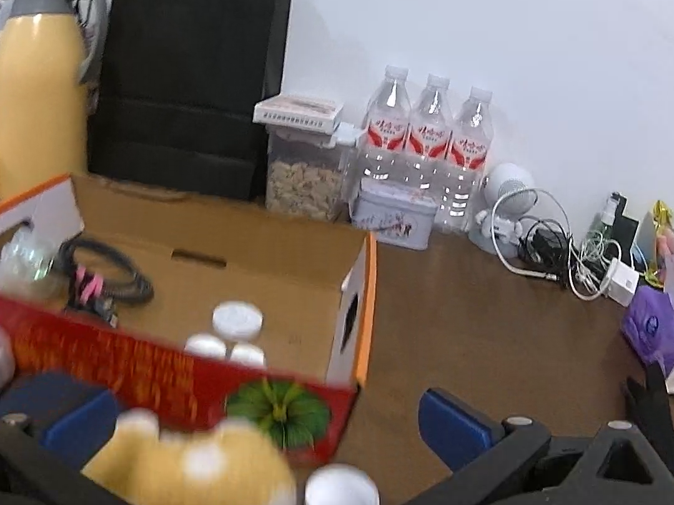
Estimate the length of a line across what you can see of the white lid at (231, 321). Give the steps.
True size ≈ 4.0 cm
Edge pixels: (212, 321), (262, 321)
Size in the image = 262 - 212 = 50 px
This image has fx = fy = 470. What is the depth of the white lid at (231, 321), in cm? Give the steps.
Distance from the camera = focal length × true size / size in the image = 470 × 4.0 / 50 = 37.6 cm
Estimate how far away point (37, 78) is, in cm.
47.6
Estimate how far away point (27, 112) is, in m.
0.490
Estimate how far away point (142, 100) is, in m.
0.607
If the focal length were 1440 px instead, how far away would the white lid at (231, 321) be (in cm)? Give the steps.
Distance from the camera = focal length × true size / size in the image = 1440 × 4.0 / 50 = 115.2 cm
